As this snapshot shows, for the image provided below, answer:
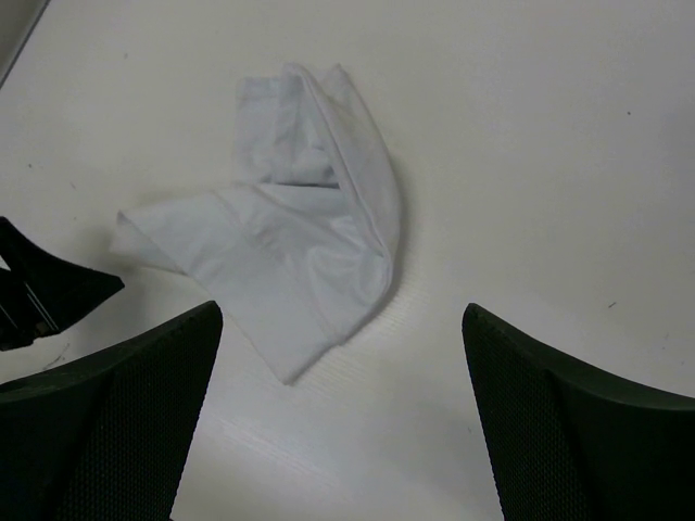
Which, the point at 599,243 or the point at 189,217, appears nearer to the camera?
the point at 599,243

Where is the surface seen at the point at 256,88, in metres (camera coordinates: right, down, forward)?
(-0.111, -0.187, 0.468)

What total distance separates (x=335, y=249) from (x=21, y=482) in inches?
14.00

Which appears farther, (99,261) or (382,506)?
(99,261)

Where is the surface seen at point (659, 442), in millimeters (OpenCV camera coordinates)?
(37, 23, 52)

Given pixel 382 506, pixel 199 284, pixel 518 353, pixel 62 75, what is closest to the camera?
pixel 518 353

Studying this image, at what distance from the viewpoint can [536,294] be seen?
37.2 centimetres

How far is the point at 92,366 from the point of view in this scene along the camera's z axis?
0.290 ft

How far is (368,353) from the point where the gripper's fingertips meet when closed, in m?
0.251

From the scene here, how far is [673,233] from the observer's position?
0.361 meters

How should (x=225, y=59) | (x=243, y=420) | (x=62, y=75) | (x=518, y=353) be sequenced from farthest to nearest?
(x=62, y=75) → (x=225, y=59) → (x=243, y=420) → (x=518, y=353)

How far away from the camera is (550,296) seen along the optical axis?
14.57 inches

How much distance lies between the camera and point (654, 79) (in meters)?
0.389

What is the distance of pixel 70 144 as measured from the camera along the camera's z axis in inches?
19.91

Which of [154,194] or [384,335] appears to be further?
[154,194]

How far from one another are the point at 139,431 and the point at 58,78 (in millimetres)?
607

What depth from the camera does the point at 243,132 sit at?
46.0 cm

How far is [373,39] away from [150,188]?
0.958 feet

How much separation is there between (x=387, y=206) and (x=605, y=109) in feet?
0.736

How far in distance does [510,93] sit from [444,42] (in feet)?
0.293

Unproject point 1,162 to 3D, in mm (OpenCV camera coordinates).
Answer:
(-441, -118, 522)

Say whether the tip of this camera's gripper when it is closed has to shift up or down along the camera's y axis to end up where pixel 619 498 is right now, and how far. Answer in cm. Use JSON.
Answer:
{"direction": "down", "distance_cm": 1.7}

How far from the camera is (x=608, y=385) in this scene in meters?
0.079

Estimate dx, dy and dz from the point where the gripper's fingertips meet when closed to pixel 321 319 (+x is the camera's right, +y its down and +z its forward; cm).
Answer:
(-2.7, 4.0, 25.3)

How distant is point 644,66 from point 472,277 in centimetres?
25.5

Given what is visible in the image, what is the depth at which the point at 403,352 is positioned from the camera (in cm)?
38.4

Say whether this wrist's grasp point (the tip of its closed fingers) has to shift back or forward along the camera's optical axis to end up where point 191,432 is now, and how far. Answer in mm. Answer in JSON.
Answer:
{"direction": "back", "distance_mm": 25}
